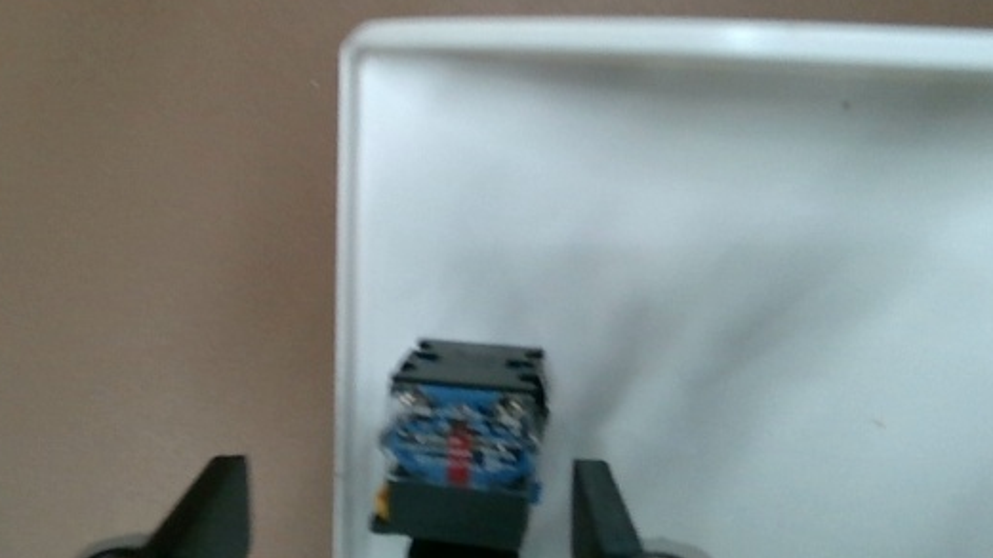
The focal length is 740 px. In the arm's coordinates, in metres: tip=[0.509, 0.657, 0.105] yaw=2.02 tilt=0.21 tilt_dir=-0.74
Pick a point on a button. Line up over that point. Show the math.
Button: pixel (460, 488)
Spot straight below the gripper: (425, 472)
Error right in the picture ≈ 0.009 m
Error up in the picture ≈ -0.003 m
Picture right, in the arm's axes = (cos(yaw), sin(yaw)) = (cos(2.02), sin(2.02)) = (-0.434, 0.901)
Picture up, in the arm's axes = (-sin(yaw), cos(yaw)) = (-0.901, -0.434)
Move = error right × picture right + error up × picture up = 0.009 × (-0.434, 0.901) + (-0.003) × (-0.901, -0.434) = (-0.001, 0.009) m
New position = tip + move = (0.509, 0.657) + (-0.001, 0.009) = (0.508, 0.666) m
Distance to move = √((-0.001)² + 0.009²) = 0.009 m
Lined up before moving (within 0.02 m)? 0.009 < 0.02, so yes
